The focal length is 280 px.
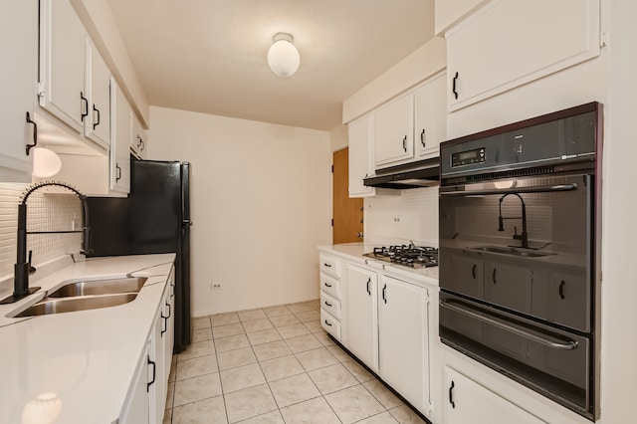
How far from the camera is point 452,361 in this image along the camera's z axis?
1.48 meters

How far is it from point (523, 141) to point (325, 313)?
2.33m

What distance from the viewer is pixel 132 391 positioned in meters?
0.78

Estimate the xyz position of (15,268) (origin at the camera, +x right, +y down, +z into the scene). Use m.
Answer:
(-1.43, 0.27, 1.35)

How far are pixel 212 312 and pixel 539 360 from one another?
3.36m

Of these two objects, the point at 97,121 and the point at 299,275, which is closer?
the point at 97,121

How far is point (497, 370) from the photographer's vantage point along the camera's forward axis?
1220 mm

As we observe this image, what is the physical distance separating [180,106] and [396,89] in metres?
2.43

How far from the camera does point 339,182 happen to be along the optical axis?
13.3ft

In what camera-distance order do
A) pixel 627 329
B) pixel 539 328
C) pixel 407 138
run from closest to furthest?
1. pixel 627 329
2. pixel 539 328
3. pixel 407 138

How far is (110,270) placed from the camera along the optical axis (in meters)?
1.92

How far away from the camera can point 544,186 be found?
1.05 metres

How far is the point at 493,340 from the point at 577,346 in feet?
1.03

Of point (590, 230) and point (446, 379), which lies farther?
point (446, 379)

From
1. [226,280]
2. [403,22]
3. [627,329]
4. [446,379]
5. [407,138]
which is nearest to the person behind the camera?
[627,329]

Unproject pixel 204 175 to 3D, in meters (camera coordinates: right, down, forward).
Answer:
(-1.42, -0.45, 3.54)

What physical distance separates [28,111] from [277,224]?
10.0ft

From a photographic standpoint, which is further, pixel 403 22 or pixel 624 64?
pixel 403 22

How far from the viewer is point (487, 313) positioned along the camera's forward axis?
4.18 ft

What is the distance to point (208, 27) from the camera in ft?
6.16

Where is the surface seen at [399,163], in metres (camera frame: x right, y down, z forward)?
(0.68, -0.41, 2.40)

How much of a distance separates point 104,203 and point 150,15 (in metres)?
1.53

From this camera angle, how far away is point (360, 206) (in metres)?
3.60
